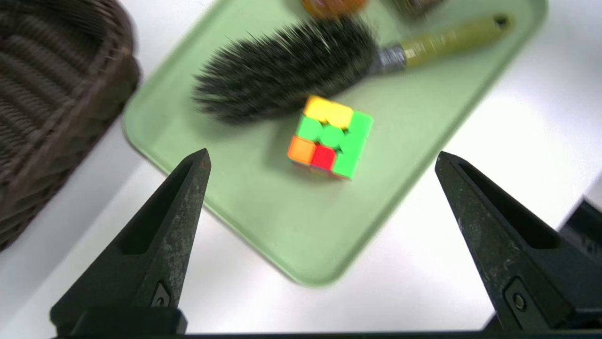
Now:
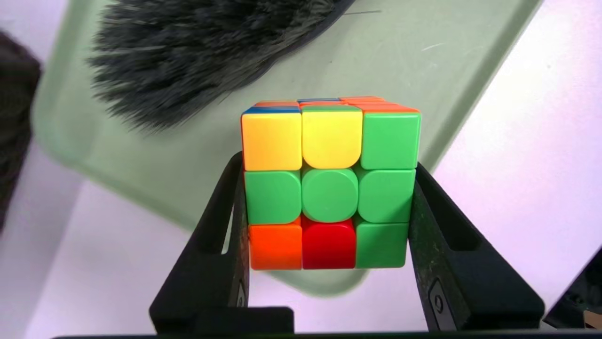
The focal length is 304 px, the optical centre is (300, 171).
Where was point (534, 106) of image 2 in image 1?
hidden
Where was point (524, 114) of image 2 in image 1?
hidden
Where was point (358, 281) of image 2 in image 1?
[338, 276]
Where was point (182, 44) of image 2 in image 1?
[263, 80]
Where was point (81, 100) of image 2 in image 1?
[162, 104]
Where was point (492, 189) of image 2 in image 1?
[442, 223]
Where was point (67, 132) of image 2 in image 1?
[143, 124]
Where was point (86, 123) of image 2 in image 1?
[160, 121]
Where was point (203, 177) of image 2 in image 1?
[236, 176]
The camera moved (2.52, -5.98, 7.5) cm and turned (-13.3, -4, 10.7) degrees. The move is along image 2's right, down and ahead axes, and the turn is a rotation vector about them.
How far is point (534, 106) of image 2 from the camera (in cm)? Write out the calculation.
Match in image 1: hidden, so can't triangulate
Depth ~ 20.5 cm
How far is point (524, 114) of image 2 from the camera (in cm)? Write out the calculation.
Match in image 1: hidden, so can't triangulate
Depth ~ 20.6 cm
